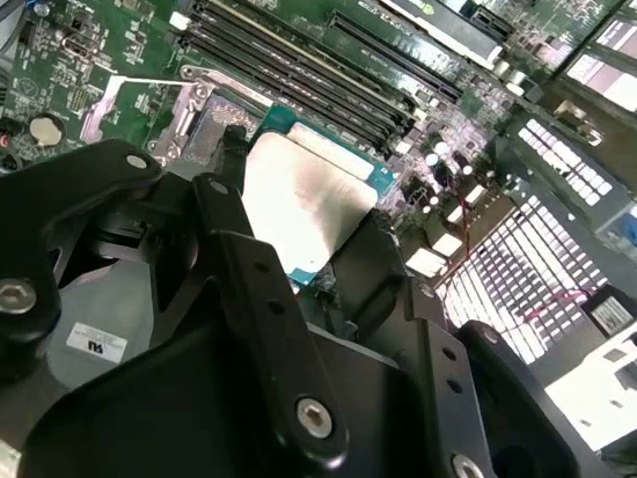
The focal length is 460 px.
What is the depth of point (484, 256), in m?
0.287
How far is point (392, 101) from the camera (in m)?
0.275
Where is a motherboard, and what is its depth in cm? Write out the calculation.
Position in the image: (407, 53)
Edges: (13, 81), (544, 81)
Size in the image = 544 - 13 = 531 px
Actual size ~ 32.2 cm
Distance = focal length * actual size / size in the image = 460 * 32.2 / 531 = 27.9 cm
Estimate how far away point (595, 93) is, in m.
0.235
